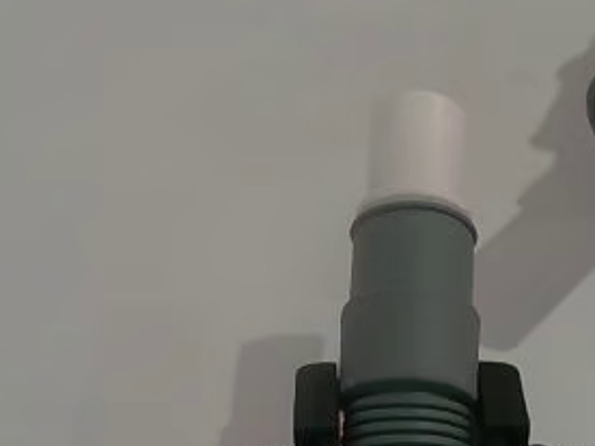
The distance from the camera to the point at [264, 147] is 0.29 m.
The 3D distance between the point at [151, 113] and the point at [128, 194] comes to 0.04 m.
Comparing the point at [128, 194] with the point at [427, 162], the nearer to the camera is the point at [427, 162].
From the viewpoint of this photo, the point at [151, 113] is 0.30 m away.
